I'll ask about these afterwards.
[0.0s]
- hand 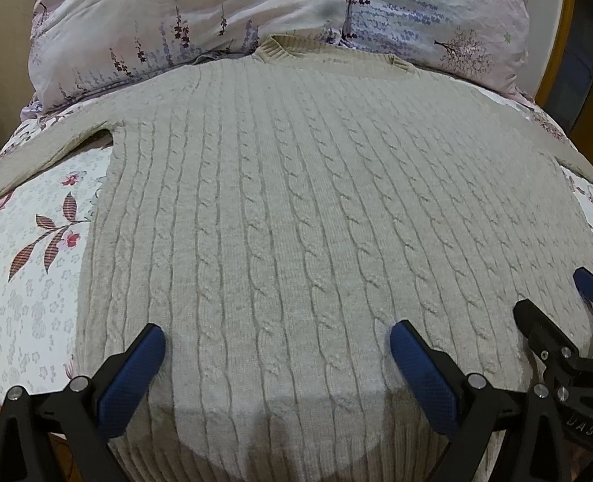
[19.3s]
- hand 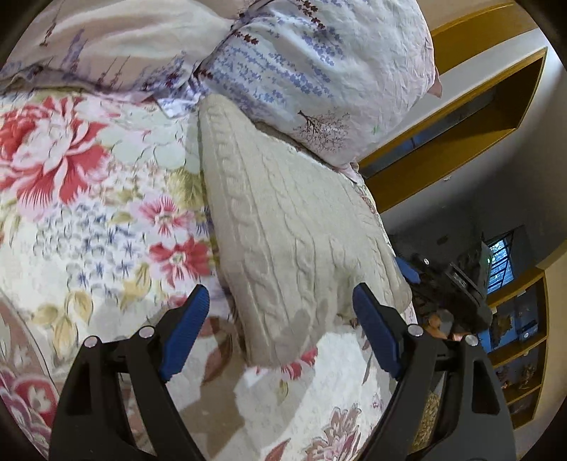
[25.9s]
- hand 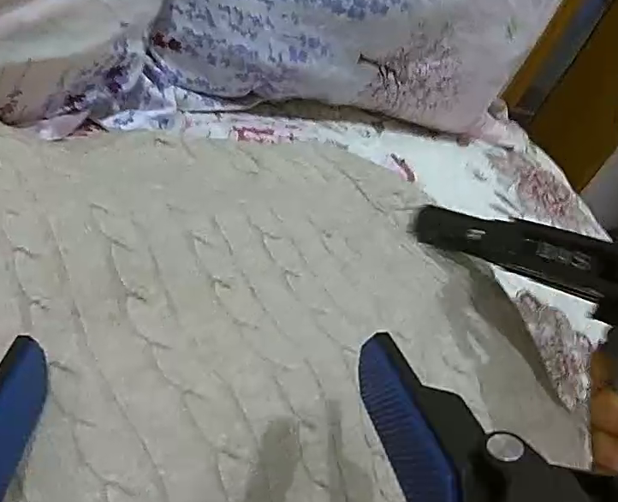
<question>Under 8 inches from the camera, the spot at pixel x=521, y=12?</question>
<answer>nope</answer>
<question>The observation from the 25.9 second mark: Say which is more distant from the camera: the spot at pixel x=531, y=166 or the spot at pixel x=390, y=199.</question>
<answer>the spot at pixel x=531, y=166</answer>
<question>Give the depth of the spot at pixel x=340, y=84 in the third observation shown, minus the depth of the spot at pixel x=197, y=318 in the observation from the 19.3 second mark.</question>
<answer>11.5 inches</answer>
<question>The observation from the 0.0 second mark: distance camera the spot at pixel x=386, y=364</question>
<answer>3.9 inches</answer>
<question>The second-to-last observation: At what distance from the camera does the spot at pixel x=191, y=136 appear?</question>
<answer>7.2 inches</answer>
